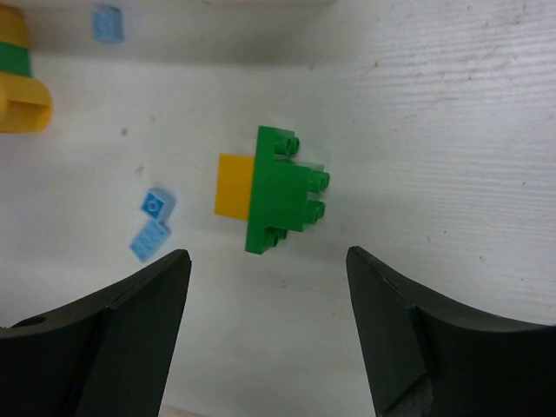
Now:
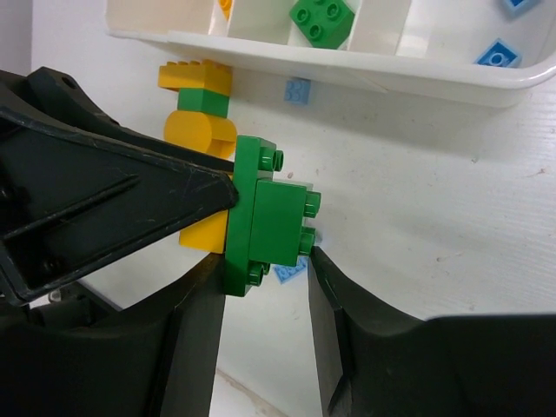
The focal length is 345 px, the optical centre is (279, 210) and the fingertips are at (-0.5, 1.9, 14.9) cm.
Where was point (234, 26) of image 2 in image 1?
out of view
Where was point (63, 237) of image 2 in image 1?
out of view
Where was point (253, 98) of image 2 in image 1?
[58, 45]
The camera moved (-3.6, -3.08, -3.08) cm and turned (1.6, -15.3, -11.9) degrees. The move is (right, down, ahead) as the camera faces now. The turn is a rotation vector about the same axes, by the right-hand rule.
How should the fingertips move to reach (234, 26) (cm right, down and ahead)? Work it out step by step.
In image 1: out of view, so can't triangulate
Depth by eye ≈ 21.5 cm
Right of the camera = (x - centre x) * depth / focal length = (234 - 279) * 21.5 / 345 = -2.8 cm
Down from the camera = (y - centre y) * depth / focal length = (26 - 210) * 21.5 / 345 = -11.5 cm
Offset = (right, down, depth) - fingertips = (-2.8, -11.5, 21.5) - (-0.5, 1.9, 14.9) = (-2.3, -13.4, 6.6) cm
Between the fingers? no
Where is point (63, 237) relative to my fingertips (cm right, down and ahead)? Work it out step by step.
In image 1: out of view, so can't triangulate
Depth by eye ≈ 13.1 cm
Right of the camera = (x - centre x) * depth / focal length = (63 - 279) * 13.1 / 345 = -8.2 cm
Down from the camera = (y - centre y) * depth / focal length = (237 - 210) * 13.1 / 345 = 1.0 cm
Offset = (right, down, depth) - fingertips = (-8.2, 1.0, 13.1) - (-0.5, 1.9, 14.9) = (-7.7, -0.9, -1.8) cm
Between the fingers? no
